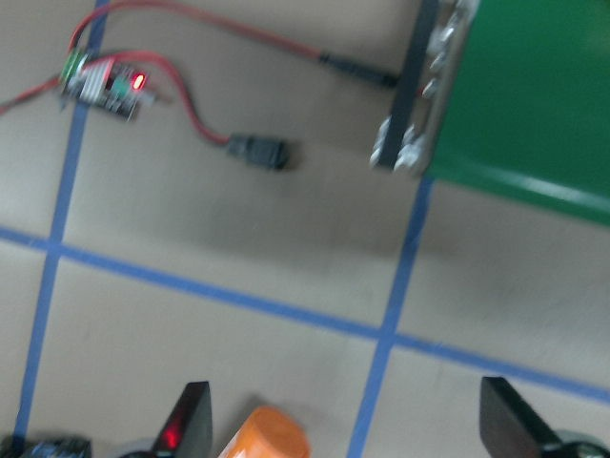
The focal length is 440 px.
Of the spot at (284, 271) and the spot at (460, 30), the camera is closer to the spot at (460, 30).
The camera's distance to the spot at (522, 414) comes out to 12.2 cm.
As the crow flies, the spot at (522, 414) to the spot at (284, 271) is 20.1 cm.
